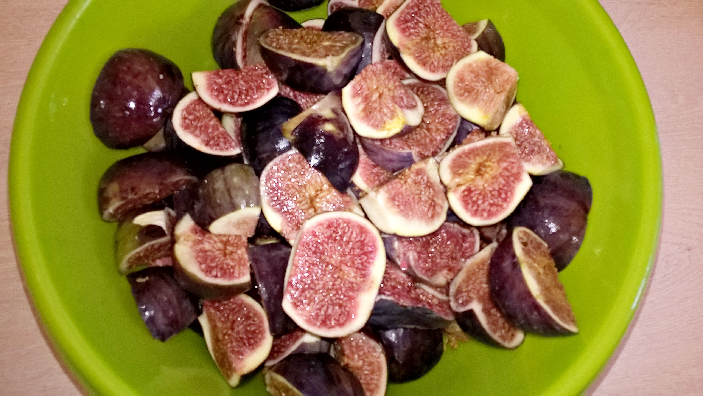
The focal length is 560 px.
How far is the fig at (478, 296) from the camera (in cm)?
30.9
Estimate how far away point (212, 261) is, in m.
0.286
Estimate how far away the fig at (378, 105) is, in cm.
31.5
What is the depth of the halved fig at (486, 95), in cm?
32.2
